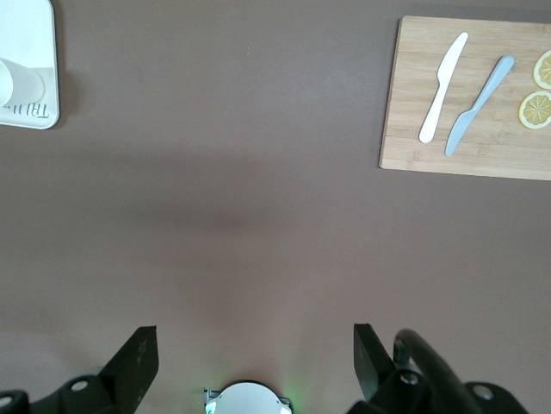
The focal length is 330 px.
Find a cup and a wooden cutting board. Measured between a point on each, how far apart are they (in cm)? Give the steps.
Cup: pixel (21, 85), depth ≈ 53.2 cm
Wooden cutting board: pixel (496, 147), depth ≈ 55.9 cm
Difference across the image ≈ 78.8 cm
Depth difference = 55.9 - 53.2 = 2.7 cm
Total distance = sqrt(difference across the image^2 + depth difference^2) = sqrt(78.8^2 + 2.7^2) = 78.8 cm
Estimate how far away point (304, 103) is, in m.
0.560
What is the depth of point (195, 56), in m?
0.546
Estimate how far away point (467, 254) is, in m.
0.620
